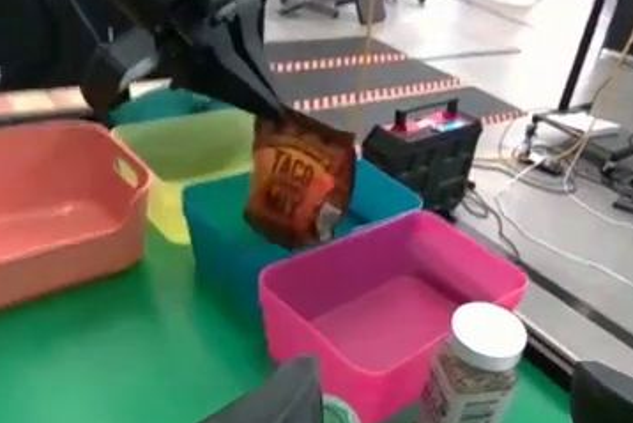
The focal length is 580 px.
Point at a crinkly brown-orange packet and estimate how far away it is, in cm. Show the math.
Pixel: (297, 181)
Endpoints: (252, 173), (352, 185)
Apparent span = √((352 − 252)² + (185 − 173)²) = 101 px
Physical span ≈ 7.7 cm
Distance from the camera = focal length × physical span ÷ apparent span = 580 × 7.7 ÷ 101 = 44.2 cm
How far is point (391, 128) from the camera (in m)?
2.058
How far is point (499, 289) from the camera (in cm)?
48.7
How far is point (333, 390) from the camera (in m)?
0.382
